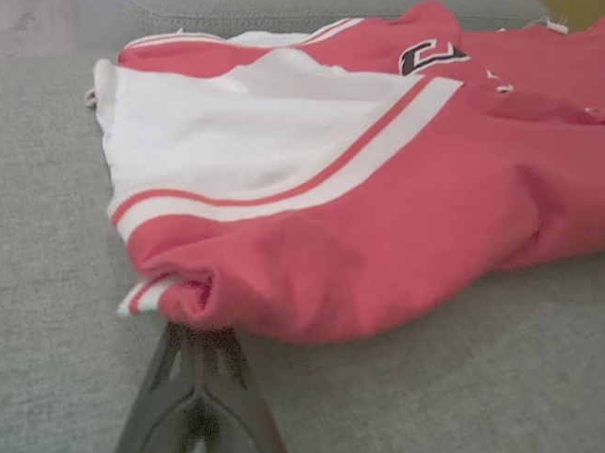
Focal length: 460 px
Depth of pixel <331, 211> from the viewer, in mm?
144 mm.
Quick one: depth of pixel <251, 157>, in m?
0.165 m.
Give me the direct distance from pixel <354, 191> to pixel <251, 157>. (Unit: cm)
3.8 cm.
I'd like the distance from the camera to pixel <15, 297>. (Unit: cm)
11.4 cm.
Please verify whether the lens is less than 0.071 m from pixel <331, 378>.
Nope.
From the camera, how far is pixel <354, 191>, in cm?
15.3 cm.
